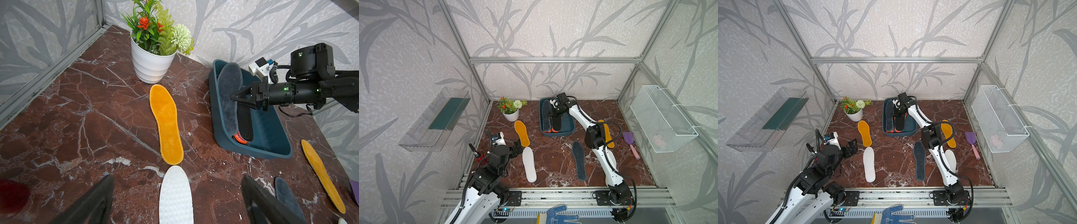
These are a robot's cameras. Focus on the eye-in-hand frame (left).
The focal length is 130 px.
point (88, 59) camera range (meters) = 0.375
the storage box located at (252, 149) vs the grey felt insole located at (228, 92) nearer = storage box
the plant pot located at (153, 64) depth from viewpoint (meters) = 0.333
